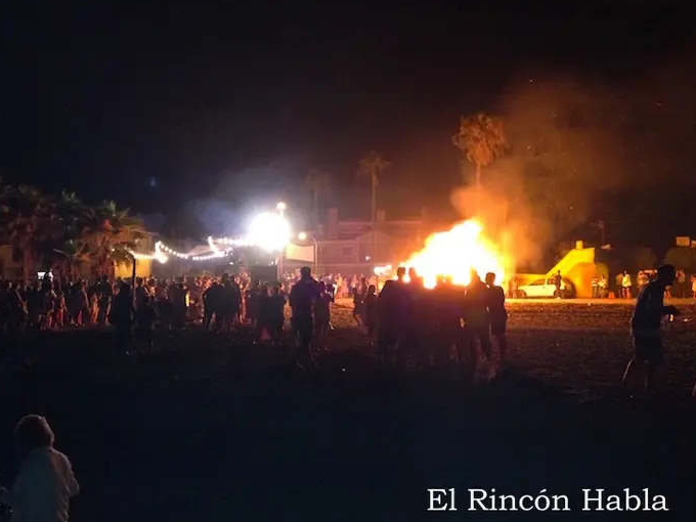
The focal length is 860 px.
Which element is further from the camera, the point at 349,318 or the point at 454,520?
the point at 349,318

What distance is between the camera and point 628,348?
19269 millimetres

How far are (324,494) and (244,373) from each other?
8.26m

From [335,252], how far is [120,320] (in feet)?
204

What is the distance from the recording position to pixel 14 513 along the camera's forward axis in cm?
439

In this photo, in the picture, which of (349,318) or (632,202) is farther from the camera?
(632,202)

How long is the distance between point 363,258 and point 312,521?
240 feet

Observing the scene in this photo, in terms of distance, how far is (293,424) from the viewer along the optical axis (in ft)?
33.0

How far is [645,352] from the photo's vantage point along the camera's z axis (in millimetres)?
11318

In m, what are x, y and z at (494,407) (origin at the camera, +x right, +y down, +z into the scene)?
(1.87, 1.87, 10.94)

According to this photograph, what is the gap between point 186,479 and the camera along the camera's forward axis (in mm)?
7603

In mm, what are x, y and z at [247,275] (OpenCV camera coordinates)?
(-4777, 703, 40477)

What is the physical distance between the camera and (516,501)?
678cm

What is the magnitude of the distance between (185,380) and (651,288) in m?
7.46

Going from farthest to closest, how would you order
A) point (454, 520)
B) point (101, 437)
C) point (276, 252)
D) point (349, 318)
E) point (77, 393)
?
1. point (276, 252)
2. point (349, 318)
3. point (77, 393)
4. point (101, 437)
5. point (454, 520)

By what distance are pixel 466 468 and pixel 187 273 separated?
138 ft

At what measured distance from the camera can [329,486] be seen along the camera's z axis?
7268 millimetres

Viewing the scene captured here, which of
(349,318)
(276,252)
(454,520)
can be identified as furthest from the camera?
(276,252)

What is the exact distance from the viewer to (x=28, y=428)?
4628 millimetres

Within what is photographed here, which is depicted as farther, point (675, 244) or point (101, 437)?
point (675, 244)

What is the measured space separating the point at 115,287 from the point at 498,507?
75.9 feet

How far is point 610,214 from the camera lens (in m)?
56.3

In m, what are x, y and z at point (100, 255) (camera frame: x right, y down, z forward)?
(-10.09, -0.23, 34.78)
